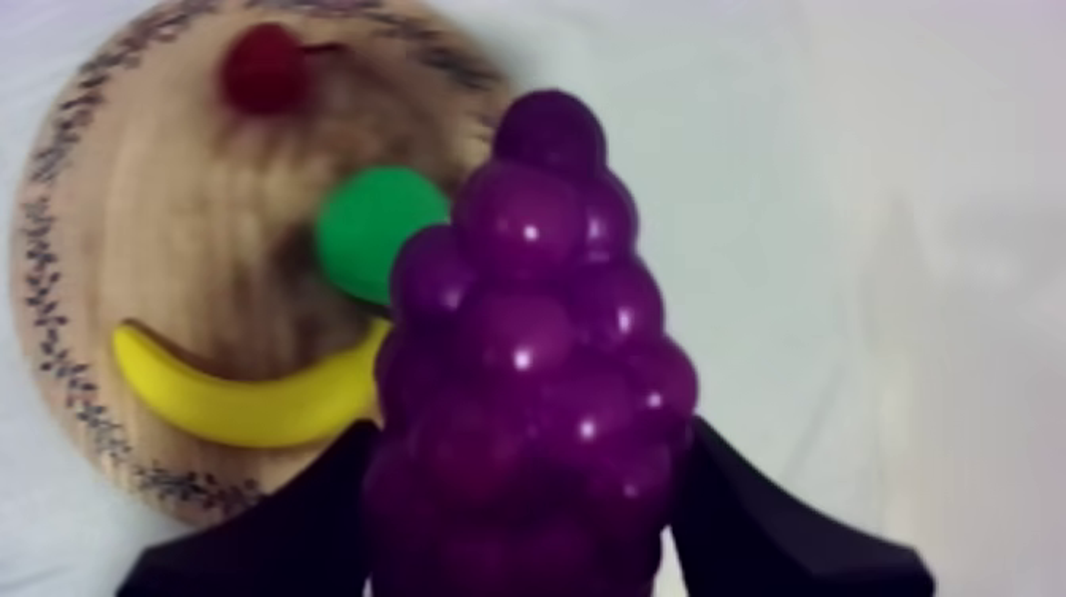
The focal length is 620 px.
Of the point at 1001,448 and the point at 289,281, the point at 289,281 is lower.
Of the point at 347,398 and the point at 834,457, the point at 347,398 is higher.
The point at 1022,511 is 12.6 cm above the table.
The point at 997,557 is 10.7 cm above the table.
